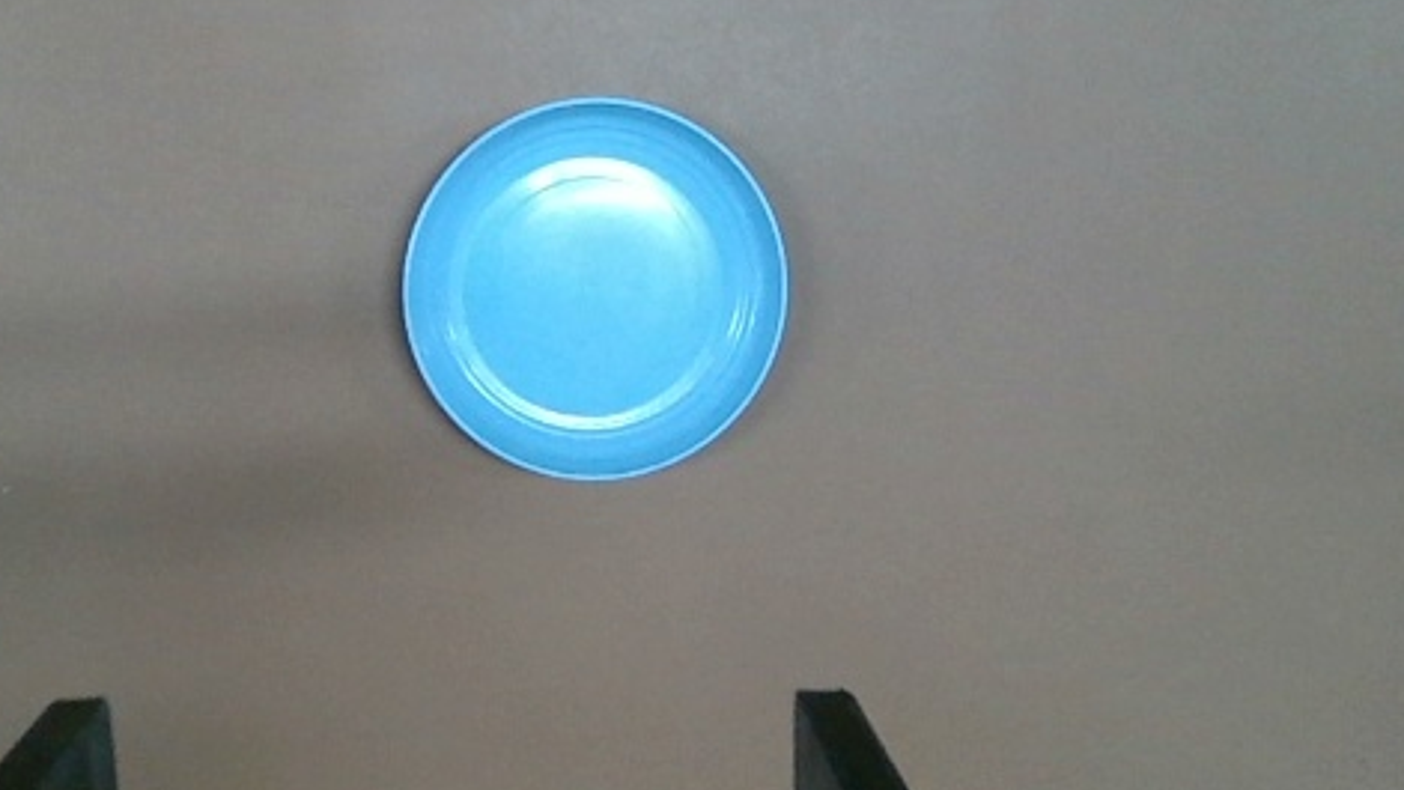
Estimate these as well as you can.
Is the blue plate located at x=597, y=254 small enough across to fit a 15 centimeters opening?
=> nope
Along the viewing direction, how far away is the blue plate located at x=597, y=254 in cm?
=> 60.9
